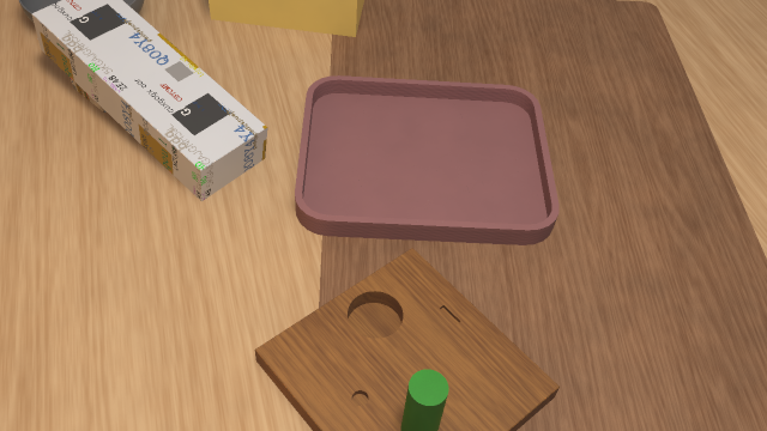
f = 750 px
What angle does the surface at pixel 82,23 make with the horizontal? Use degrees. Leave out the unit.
9
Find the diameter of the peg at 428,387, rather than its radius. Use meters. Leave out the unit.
0.02
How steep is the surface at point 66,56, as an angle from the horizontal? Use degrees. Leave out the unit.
90
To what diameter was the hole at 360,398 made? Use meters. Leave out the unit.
0.01
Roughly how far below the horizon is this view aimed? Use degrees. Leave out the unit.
49
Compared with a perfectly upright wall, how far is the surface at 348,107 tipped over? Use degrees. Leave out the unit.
90
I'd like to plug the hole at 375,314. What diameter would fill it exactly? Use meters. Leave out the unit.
0.04
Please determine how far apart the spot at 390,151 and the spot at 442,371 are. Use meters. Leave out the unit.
0.22
